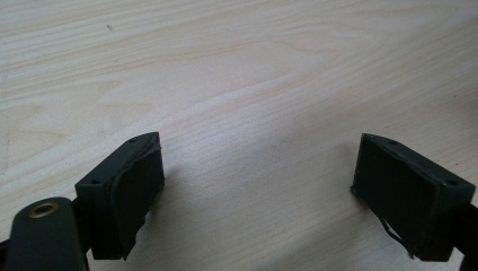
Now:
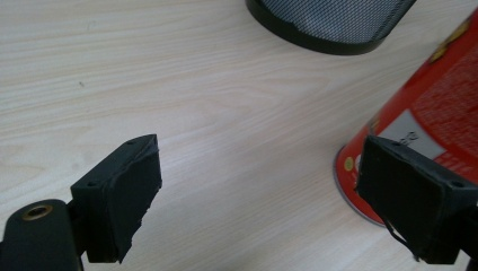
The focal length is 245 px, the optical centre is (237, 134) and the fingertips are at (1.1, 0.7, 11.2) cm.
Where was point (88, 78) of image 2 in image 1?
[118, 19]
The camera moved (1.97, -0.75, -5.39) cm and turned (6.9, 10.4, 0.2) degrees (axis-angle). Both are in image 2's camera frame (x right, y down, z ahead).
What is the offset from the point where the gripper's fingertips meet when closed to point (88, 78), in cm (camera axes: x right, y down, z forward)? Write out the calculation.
Same point in image 1: (118, 19)
Lens distortion: small
With the camera's turn undone = (118, 19) rotated by (-6.9, -10.4, -0.2) degrees = (65, 43)
Parallax in y = 43 - 78 = -35 px
Pixels from centre = 43 - 134 = -91 px
Depth = (focal length * move down - pixels from centre * move ahead) / parallax = (245 * (-0.75) - (-91) * (-5.39)) / (-35) = (-183.75 - 490.49) / (-35) = -674.24 / (-35) = 19.3 cm
Right of the camera: about -11.9 cm
Down from the camera: about -4.5 cm
Offset = (right, down, depth) - fingertips = (-11.9, -4.5, 19.3) - (1.1, 0.7, 11.2) = (-13.0, -5.2, 8.1) cm
Between the fingers? no
